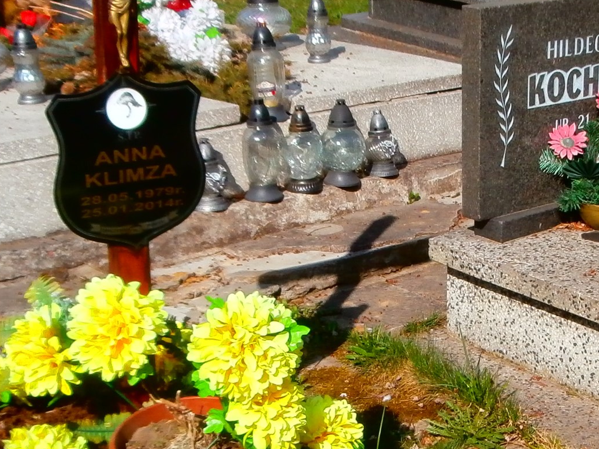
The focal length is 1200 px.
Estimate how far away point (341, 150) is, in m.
3.897
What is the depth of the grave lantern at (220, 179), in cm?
397.3
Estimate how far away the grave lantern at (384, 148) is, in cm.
410.4
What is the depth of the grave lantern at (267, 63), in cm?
414.3
